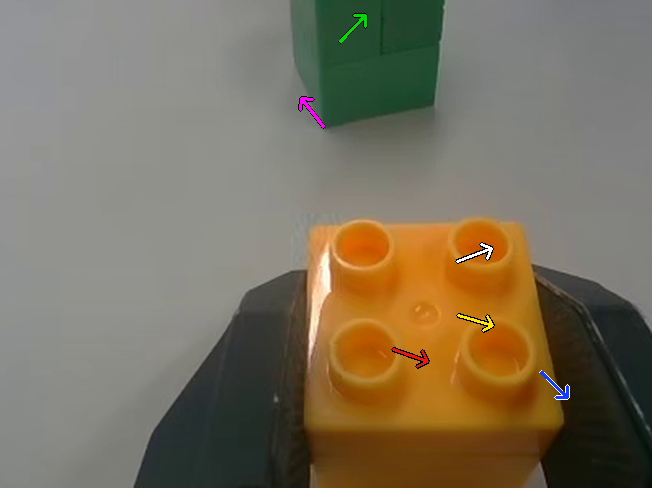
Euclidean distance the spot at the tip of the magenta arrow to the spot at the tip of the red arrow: 4.2 inches
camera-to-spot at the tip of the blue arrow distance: 3.0 inches
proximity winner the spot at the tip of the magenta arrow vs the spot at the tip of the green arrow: The spot at the tip of the green arrow
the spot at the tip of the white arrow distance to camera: 3.5 inches
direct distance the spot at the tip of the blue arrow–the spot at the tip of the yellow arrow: 0.5 inches
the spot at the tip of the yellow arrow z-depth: 3.0 inches
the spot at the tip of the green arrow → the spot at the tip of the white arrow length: 3.1 inches
